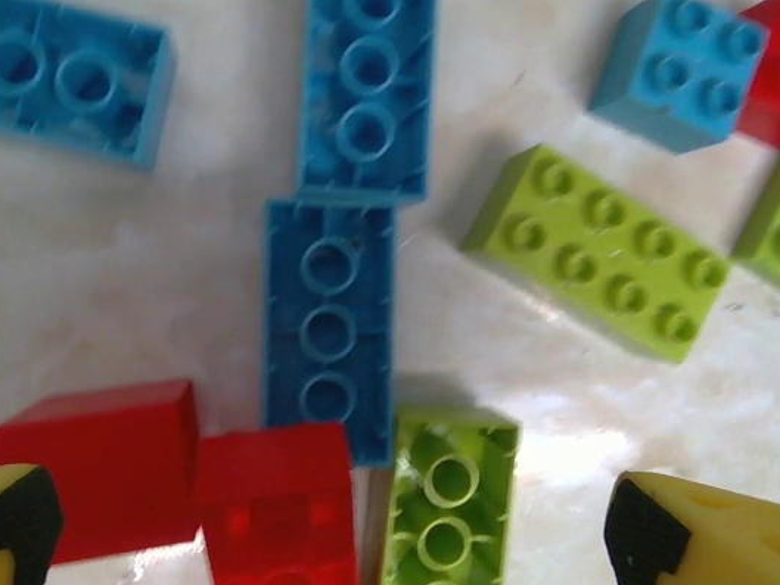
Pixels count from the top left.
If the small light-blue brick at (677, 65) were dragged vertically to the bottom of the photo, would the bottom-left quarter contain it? No
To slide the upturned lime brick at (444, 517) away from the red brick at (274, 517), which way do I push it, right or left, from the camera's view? Right
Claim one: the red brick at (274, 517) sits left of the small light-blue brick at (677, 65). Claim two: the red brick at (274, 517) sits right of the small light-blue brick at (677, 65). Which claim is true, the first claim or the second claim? The first claim
